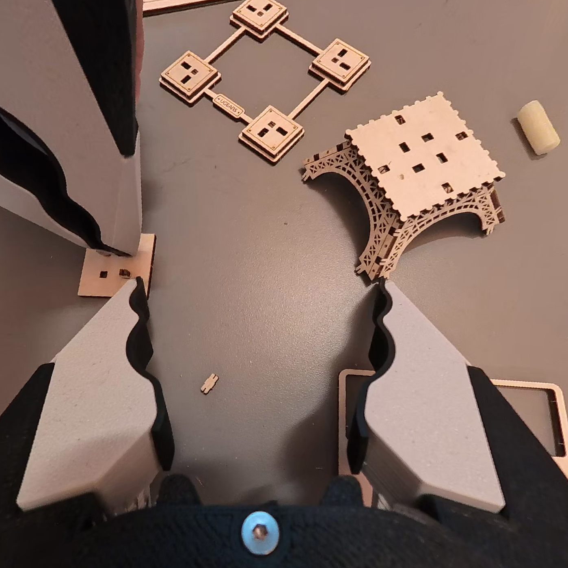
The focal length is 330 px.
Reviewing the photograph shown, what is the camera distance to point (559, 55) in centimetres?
20.3

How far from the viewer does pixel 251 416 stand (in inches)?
5.24

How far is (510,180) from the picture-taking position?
0.577 ft

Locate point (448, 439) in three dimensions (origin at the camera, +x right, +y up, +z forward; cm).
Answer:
(3.4, -3.3, 6.8)

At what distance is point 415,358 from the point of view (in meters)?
0.090

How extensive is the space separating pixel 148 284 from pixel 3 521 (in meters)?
0.107

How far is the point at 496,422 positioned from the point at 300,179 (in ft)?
0.439

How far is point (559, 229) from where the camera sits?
16.8 cm

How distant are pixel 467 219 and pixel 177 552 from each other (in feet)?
0.577

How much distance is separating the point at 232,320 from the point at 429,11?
8.50 inches

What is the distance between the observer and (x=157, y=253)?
0.154 metres

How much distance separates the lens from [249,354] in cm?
14.2

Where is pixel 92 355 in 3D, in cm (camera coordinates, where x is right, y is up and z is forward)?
(-5.2, -1.9, 8.3)

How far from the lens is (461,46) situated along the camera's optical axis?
0.665 ft

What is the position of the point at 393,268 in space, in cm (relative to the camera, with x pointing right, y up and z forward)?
(4.8, 0.6, 15.1)

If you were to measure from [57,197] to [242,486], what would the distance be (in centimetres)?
12.8

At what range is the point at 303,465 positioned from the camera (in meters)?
0.128

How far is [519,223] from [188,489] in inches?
7.23
